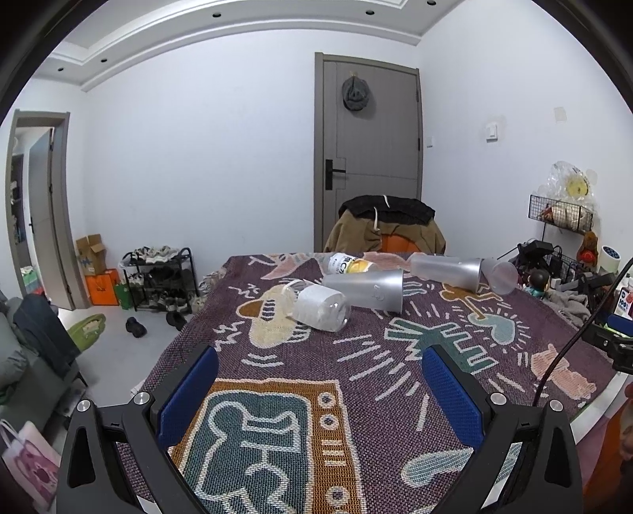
(1) Pixel [441, 450] and pixel [274, 125]: which is further from the camera?
Solution: pixel [274, 125]
(2) the depth at pixel [260, 173] in m? Leave out the unit.
Solution: 1.68
(3) depth from camera for pixel [260, 169]
(in m) Leave out the unit.
Solution: 1.67
